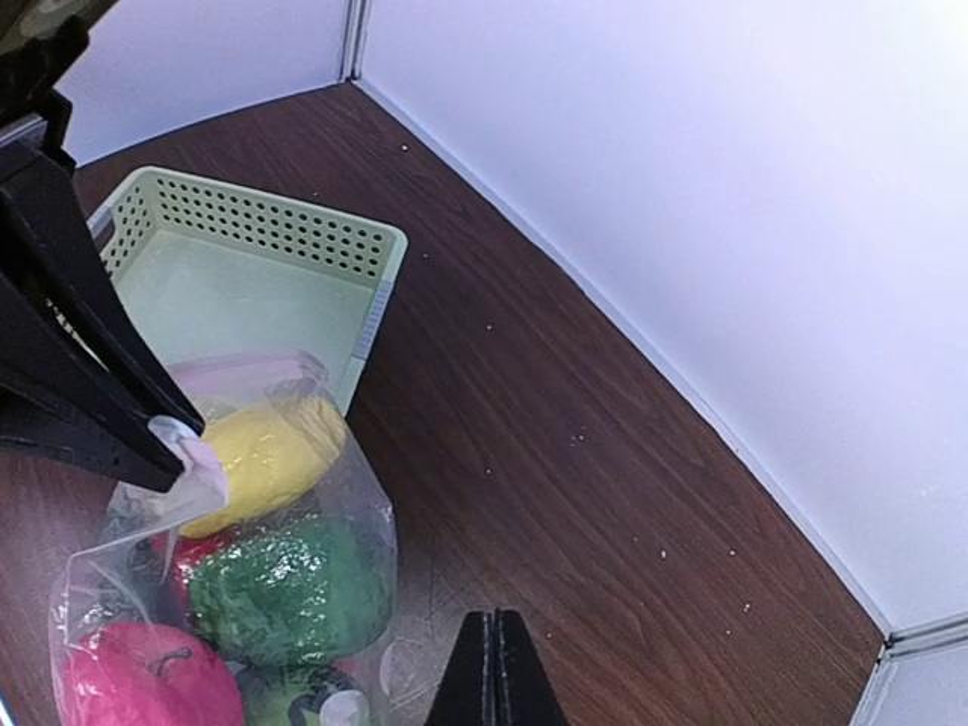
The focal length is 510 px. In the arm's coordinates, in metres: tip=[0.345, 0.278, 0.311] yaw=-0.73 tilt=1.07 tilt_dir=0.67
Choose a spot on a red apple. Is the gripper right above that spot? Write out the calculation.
Red apple: at (136, 691)
Where the gripper would land: (385, 667)
Gap right in the image ≈ -0.104 m
Gap up in the image ≈ -0.030 m
Image right, in the arm's axes = (cos(yaw), sin(yaw)) = (cos(-0.73), sin(-0.73)) = (0.745, -0.667)
Image up, in the arm's axes = (-sin(yaw), cos(yaw)) = (0.667, 0.745)
Move = gap right × image right + gap up × image up = -0.104 × (0.745, -0.667) + (-0.030) × (0.667, 0.745) = (-0.097, 0.047) m
Goal = tip + move = (0.345, 0.278) + (-0.097, 0.047) = (0.248, 0.325) m
Distance to move = √((-0.097)² + 0.047²) = 0.108 m
Lined up (within 0.02 m)? 0.108 ≥ 0.02, so no
